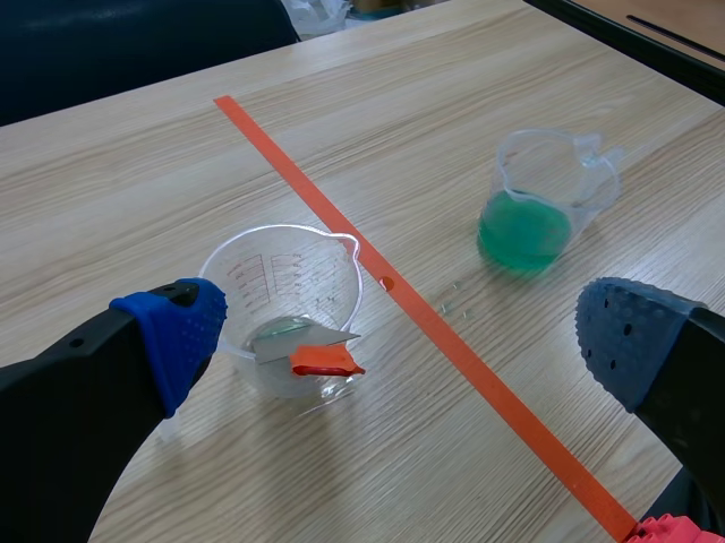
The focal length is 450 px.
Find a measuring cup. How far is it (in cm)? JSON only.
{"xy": [552, 183], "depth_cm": 38.3}
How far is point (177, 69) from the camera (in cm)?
55.6
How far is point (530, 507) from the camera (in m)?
0.27
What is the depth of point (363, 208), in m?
0.41
